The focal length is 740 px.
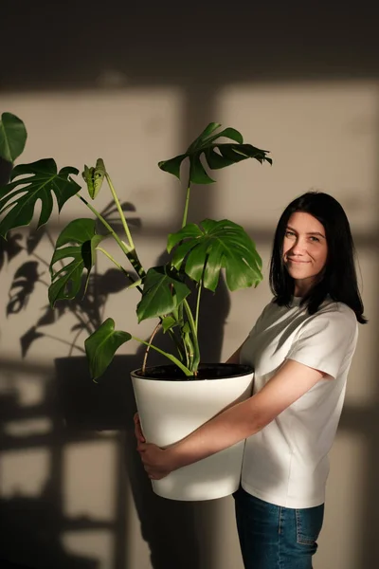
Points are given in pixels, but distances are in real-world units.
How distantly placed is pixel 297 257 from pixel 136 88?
3.65ft

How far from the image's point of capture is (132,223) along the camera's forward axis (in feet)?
8.63

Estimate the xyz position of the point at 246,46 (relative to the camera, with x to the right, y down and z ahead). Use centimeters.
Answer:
(19, -77, 239)

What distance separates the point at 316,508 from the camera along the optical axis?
1.79 m

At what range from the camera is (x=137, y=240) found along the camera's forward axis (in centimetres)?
261

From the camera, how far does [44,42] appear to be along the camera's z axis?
2803 mm

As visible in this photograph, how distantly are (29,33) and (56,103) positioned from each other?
31 centimetres

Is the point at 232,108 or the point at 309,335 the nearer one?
the point at 309,335

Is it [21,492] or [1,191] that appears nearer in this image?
[1,191]

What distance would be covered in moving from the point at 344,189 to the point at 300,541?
3.40 ft

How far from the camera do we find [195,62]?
2480 millimetres

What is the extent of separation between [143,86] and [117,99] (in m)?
0.12

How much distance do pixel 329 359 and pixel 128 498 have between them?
1.31 metres

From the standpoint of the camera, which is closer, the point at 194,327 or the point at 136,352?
the point at 194,327

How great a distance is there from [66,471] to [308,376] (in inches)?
58.5

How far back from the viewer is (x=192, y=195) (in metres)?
2.50

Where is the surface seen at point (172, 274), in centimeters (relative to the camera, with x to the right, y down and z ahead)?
(-4, -2, 177)

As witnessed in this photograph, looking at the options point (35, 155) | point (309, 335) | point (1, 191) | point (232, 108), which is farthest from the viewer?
point (35, 155)

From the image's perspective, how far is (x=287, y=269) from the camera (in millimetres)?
1899

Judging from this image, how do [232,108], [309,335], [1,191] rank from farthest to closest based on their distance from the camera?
[232,108], [1,191], [309,335]

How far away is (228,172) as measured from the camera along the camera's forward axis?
2.42 metres

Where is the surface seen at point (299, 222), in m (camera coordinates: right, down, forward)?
(0.27, -0.15, 1.82)

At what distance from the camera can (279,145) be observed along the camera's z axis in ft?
7.66
